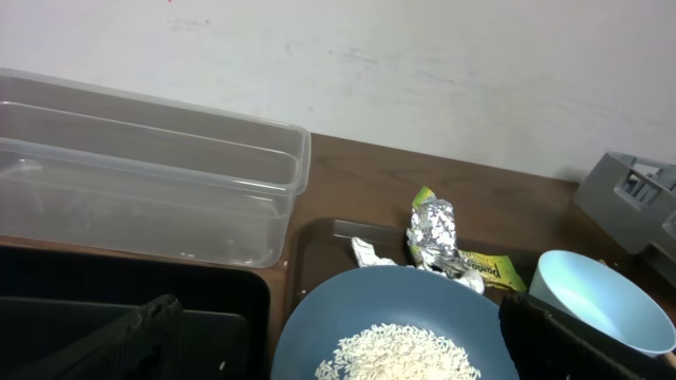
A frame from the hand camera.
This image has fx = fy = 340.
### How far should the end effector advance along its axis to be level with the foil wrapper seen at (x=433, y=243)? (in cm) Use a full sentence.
Only counting the approach direction, the foil wrapper seen at (x=433, y=243) is forward of the fingertip plane by 22.9 cm.

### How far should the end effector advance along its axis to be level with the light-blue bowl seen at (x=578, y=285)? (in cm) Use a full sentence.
Only counting the approach direction, the light-blue bowl seen at (x=578, y=285) is forward of the fingertip plane by 21.3 cm.

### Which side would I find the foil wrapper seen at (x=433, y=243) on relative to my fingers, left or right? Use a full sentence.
The lateral correction needed for the foil wrapper seen at (x=433, y=243) is to the right.

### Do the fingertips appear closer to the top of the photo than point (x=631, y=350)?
Yes.

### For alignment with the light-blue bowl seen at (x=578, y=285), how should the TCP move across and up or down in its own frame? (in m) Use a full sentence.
The alignment correction needed for the light-blue bowl seen at (x=578, y=285) in the gripper's frame is 0.255 m to the right and 0.180 m down.

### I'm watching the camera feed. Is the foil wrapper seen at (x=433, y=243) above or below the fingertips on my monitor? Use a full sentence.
The foil wrapper seen at (x=433, y=243) appears above the fingertips in the 2D image.

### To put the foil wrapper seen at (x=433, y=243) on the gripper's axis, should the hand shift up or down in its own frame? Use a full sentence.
To aim directly at the foil wrapper seen at (x=433, y=243), the end effector must shift, in its own frame, down.

